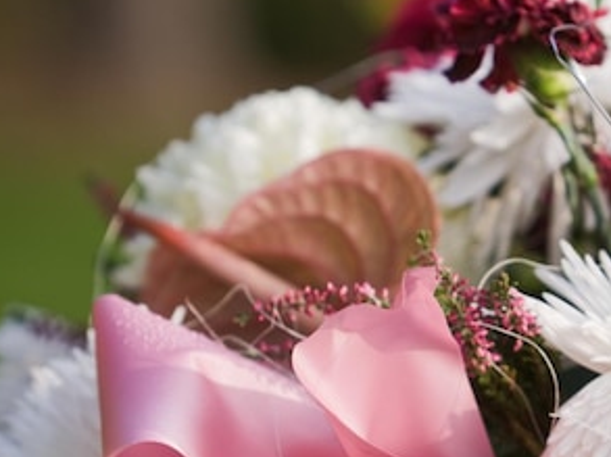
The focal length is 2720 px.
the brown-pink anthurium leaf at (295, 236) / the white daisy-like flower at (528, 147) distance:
8.3 centimeters
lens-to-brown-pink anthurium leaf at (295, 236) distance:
89.0 centimeters
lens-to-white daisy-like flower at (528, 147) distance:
87.3 centimeters
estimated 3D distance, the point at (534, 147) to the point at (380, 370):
14.4 centimeters
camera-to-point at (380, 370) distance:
75.4 centimeters
